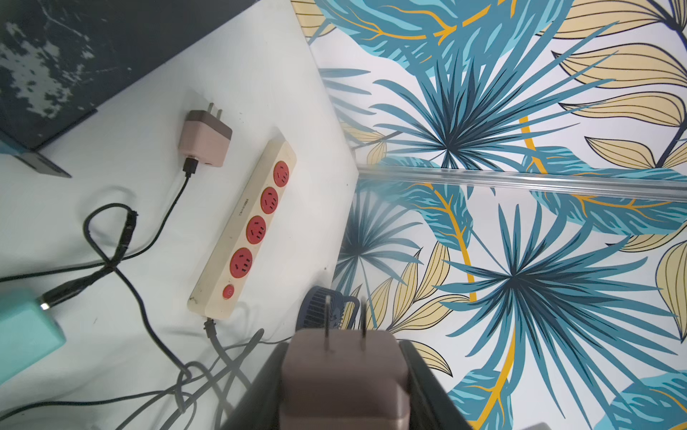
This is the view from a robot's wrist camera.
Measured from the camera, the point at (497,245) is 64cm away.
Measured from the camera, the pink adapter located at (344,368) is 7cm away.
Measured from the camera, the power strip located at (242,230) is 31cm away.
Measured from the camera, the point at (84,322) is 20cm away.
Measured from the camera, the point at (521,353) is 54cm away.
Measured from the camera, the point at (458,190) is 73cm away.
